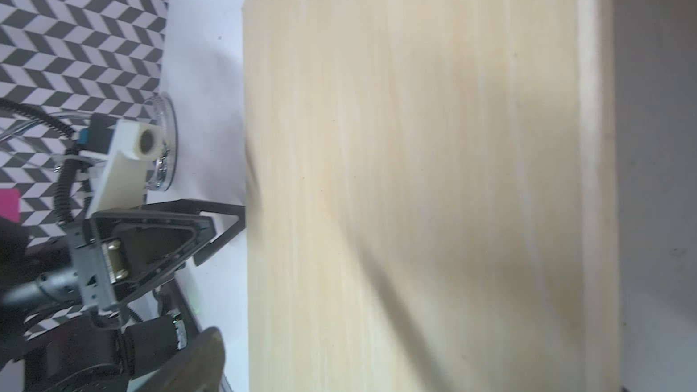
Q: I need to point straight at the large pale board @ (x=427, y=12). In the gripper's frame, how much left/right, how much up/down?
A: To center the large pale board @ (x=427, y=12) on the tool axis, the gripper moves 2.3cm right and 8.5cm up.
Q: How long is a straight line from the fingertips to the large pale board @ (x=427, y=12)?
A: From the fingertips, the distance to the large pale board @ (x=427, y=12) comes to 9.9cm.
